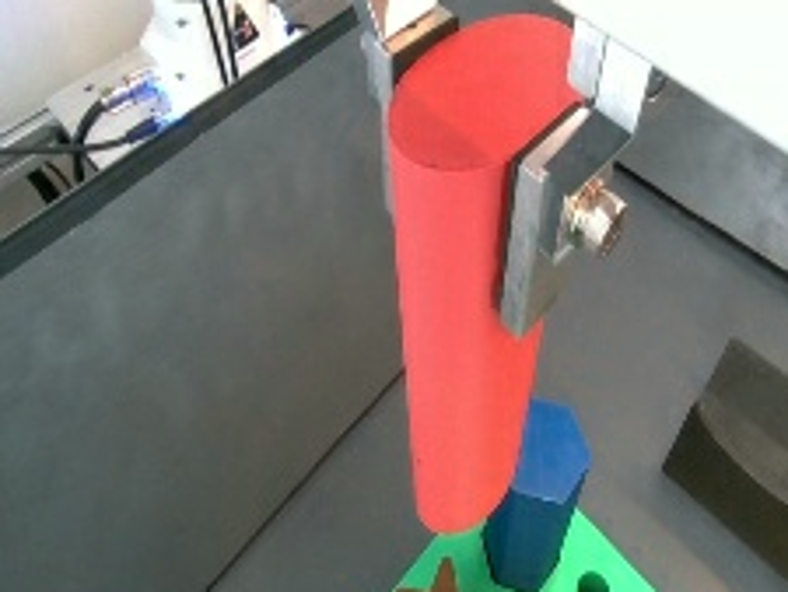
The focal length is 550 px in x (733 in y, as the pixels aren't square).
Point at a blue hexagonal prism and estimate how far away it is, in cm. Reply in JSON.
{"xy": [523, 537], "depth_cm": 30.8}
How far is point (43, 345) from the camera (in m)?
0.349
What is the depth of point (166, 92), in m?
0.573
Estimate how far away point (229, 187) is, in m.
0.411
